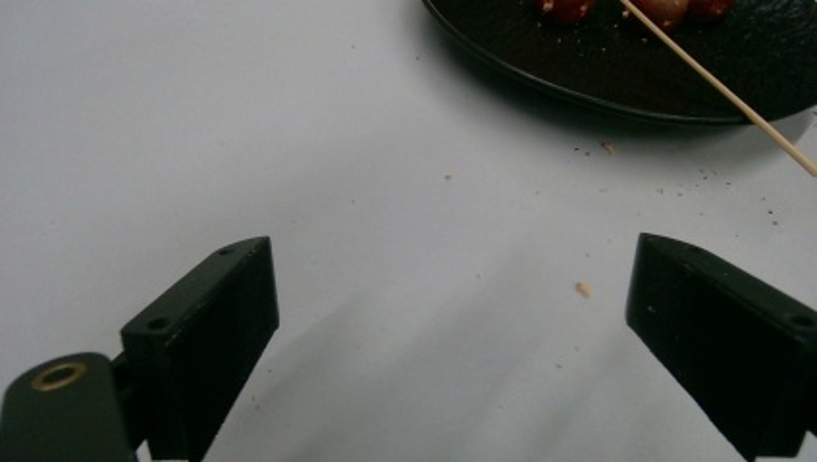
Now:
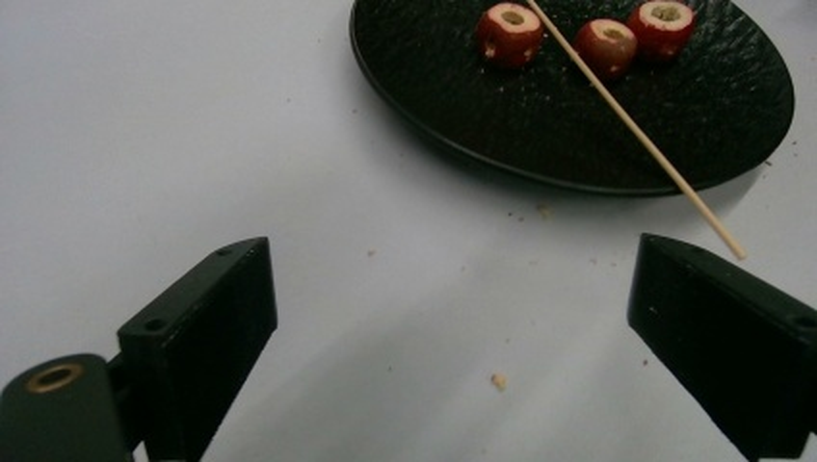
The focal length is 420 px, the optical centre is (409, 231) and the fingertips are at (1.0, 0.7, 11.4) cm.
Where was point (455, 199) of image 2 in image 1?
[522, 135]
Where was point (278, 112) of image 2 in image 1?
[344, 56]
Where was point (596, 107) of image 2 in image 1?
[650, 58]
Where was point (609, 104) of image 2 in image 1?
[670, 48]
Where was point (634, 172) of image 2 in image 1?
[699, 107]
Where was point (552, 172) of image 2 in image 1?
[622, 103]
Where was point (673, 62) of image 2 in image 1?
[720, 22]
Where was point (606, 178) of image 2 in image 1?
[673, 109]
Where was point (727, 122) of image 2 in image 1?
[781, 70]
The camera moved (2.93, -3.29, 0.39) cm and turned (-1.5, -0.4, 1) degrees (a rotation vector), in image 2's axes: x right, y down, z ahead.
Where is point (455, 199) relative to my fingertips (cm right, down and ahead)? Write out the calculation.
Same point in image 1: (522, 135)
Lens distortion: small
Without the rotation = (522, 135) rotated by (1.5, 0.4, -1) degrees = (524, 121)
Parallax in y = 121 - 199 = -78 px
Pixels from centre = 121 - 231 = -110 px
Depth = (focal length * move down - pixels from centre * move ahead) / parallax = (420 * (-3.29) - (-110) * 0.39) / (-78) = (-1381.8 - (-42.9)) / (-78) = -1338.9 / (-78) = 17.2 cm
Right of the camera = (x - centre x) * depth / focal length = (455 - 409) * 17.2 / 420 = 1.9 cm
Down from the camera = (y - centre y) * depth / focal length = (199 - 231) * 17.2 / 420 = -1.3 cm
Offset = (right, down, depth) - fingertips = (1.9, -1.3, 17.2) - (1.0, 0.7, 11.4) = (0.9, -2.0, 5.8) cm
Between the fingers? no
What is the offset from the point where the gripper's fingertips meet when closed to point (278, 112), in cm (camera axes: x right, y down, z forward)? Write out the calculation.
Same point in image 1: (344, 56)
Lens distortion: small
Without the rotation = (344, 56) rotated by (1.5, 0.4, -1) degrees = (343, 44)
Parallax in y = 44 - 112 = -68 px
Pixels from centre = 44 - 231 = -187 px
Depth = (focal length * move down - pixels from centre * move ahead) / parallax = (420 * (-3.29) - (-187) * 0.39) / (-68) = (-1381.8 - (-72.93)) / (-68) = -1308.87 / (-68) = 19.2 cm
Right of the camera = (x - centre x) * depth / focal length = (278 - 409) * 19.2 / 420 = -6.0 cm
Down from the camera = (y - centre y) * depth / focal length = (112 - 231) * 19.2 / 420 = -5.4 cm
Offset = (right, down, depth) - fingertips = (-6.0, -5.4, 19.2) - (1.0, 0.7, 11.4) = (-7.0, -6.1, 7.8) cm
Between the fingers? no
